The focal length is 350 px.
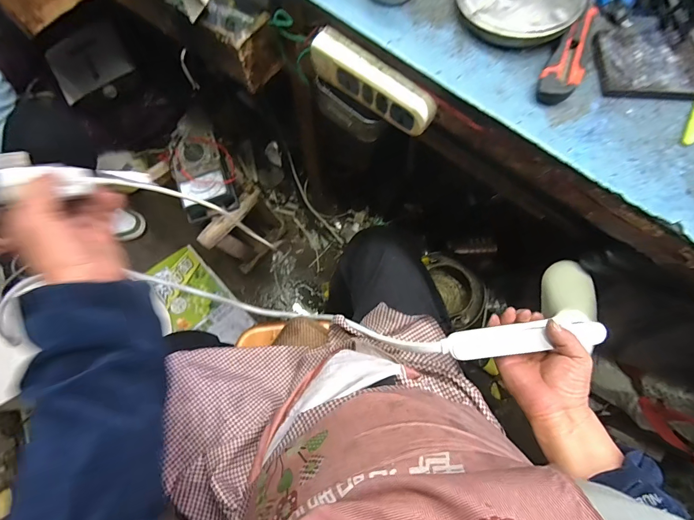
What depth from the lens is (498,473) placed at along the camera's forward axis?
0.844 feet

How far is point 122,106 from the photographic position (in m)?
1.167

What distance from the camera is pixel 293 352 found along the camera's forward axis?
24.62 inches

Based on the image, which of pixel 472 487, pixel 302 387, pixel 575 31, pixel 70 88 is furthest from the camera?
pixel 70 88

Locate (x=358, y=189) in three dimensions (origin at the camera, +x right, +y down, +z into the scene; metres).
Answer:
(0.035, -0.220, 1.104)

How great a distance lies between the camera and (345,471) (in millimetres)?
306

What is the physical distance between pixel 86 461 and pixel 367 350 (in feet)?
1.169

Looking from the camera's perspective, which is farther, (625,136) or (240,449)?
(240,449)

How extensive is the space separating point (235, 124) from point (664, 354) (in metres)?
1.277

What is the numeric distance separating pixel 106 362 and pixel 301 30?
0.484 m

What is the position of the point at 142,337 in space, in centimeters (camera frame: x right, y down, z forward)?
(-20.6, 7.8, 35.4)

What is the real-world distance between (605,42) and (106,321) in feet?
1.956

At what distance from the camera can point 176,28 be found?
22.55 inches

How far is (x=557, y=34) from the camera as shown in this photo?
0.389m

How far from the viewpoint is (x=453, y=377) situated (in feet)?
1.621

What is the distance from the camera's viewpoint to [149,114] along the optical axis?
120.4 centimetres

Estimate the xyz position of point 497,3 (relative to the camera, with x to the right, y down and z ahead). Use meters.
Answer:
(0.166, -0.284, 0.389)

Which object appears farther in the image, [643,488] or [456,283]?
[456,283]

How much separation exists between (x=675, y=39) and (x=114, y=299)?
656mm

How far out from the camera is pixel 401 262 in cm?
60.7

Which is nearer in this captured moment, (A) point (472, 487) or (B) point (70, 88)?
(A) point (472, 487)

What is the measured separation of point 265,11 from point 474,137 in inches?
14.30

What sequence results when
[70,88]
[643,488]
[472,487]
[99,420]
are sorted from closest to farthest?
[472,487] < [99,420] < [643,488] < [70,88]
